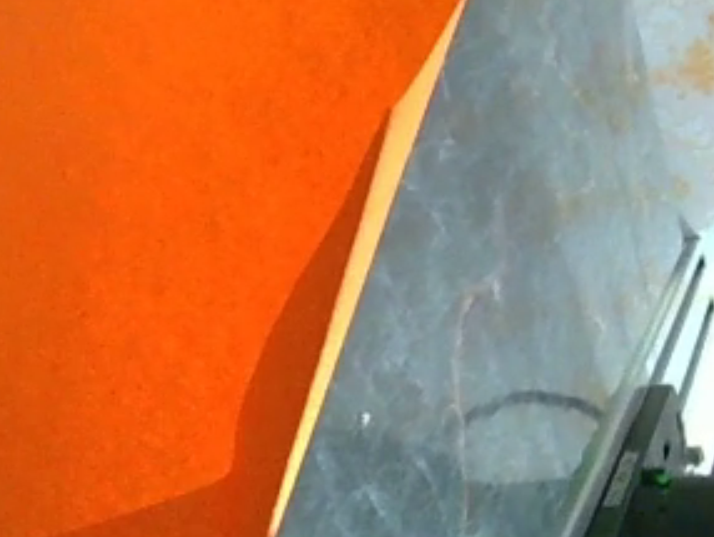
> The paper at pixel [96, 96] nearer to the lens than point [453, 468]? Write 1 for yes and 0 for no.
1
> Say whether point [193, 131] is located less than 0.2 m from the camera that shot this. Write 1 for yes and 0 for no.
1
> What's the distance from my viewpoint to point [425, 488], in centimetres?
I'd say 23.2 cm.
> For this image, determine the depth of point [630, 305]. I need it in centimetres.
Roughly 45.3 cm from the viewpoint.
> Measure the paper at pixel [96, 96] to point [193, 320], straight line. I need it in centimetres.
Estimated: 3.3 cm.
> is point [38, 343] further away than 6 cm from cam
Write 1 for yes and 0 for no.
1
